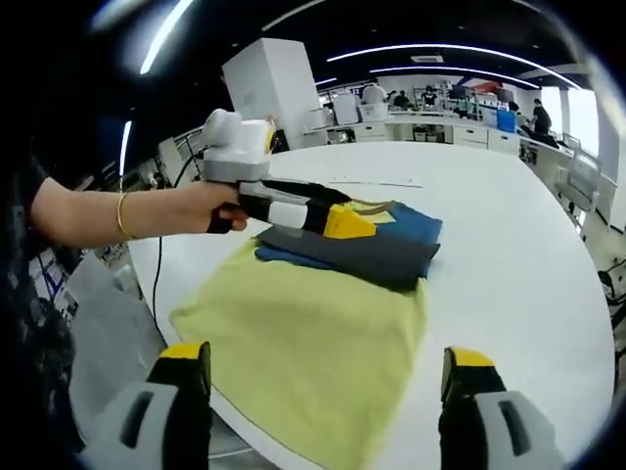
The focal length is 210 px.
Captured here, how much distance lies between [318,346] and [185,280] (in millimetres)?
340

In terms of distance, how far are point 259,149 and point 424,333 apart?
0.817 feet

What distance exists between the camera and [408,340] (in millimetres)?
188

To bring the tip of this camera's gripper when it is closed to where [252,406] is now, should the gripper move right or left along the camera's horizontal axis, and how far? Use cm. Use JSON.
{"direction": "left", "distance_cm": 8.5}

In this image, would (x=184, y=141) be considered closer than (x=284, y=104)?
No

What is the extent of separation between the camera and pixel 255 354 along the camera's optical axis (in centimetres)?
21.3

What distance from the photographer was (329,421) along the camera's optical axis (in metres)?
0.141

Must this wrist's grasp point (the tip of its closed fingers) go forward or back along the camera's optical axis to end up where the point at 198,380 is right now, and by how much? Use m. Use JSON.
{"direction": "back", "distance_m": 0.064}

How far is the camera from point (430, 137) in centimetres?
355.5

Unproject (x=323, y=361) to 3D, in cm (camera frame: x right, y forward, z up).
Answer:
(0.0, 19.3, -11.5)

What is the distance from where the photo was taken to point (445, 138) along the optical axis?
334.1 cm

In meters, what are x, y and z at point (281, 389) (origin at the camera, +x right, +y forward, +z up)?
(-0.043, 0.175, -0.142)

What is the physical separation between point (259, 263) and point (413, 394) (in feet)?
0.995

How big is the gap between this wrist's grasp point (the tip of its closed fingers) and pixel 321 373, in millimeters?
89

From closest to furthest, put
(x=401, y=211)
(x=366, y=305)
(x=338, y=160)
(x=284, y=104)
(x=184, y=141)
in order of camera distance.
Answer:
(x=366, y=305) < (x=401, y=211) < (x=338, y=160) < (x=284, y=104) < (x=184, y=141)

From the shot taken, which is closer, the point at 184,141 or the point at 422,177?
the point at 422,177

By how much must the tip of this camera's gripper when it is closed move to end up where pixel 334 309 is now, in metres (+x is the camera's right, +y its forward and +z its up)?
(0.002, 0.115, -0.016)

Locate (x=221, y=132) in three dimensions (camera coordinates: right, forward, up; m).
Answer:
(-0.093, 0.151, 0.109)

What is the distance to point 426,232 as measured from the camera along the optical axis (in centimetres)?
30.4

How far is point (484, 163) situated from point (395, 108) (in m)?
5.049

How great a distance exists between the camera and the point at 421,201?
39.8 cm

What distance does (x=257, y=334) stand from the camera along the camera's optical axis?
0.237m

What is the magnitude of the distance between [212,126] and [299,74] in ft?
11.246

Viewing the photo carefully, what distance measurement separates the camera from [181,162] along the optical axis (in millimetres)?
4319

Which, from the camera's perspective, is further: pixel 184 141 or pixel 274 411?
pixel 184 141

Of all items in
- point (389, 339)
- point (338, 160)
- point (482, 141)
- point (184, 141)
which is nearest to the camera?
point (389, 339)

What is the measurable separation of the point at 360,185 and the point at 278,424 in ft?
1.733
